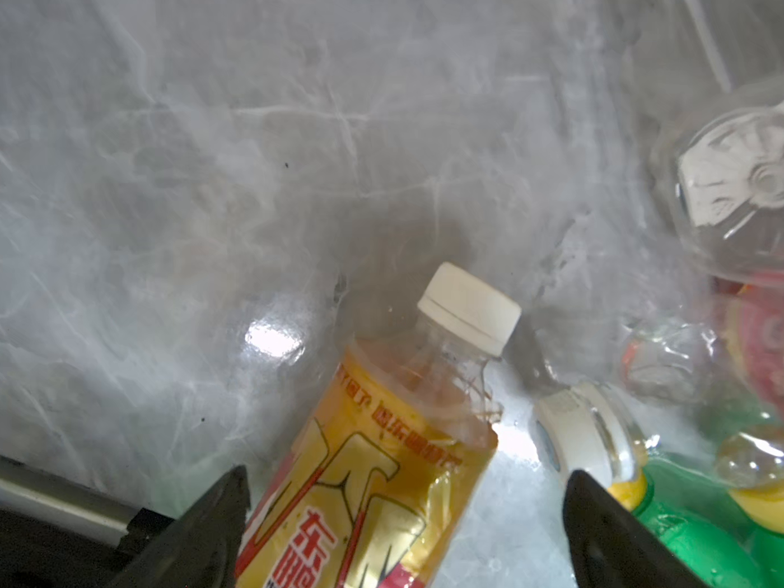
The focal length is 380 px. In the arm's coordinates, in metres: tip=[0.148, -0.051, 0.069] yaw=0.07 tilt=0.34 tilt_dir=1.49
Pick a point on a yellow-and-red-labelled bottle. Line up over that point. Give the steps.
Yellow-and-red-labelled bottle: pixel (379, 474)
Spot straight below the gripper: (399, 485)
Offset right in the picture ≈ -0.005 m
Offset up in the picture ≈ 0.002 m
Picture right, in the arm's axes = (cos(yaw), sin(yaw)) = (cos(0.07), sin(0.07)) = (0.998, 0.070)
Picture up, in the arm's axes = (-sin(yaw), cos(yaw)) = (-0.070, 0.998)
Move = offset right · picture right + offset up · picture up = -0.005 · (0.998, 0.070) + 0.002 · (-0.070, 0.998) = (-0.005, 0.002) m
New position = tip + move = (0.148, -0.051) + (-0.005, 0.002) = (0.143, -0.049) m
Distance to move = √((-0.005)² + 0.002²) = 0.005 m
Lined up before moving (within 0.02 m)? 0.005 < 0.02, so yes
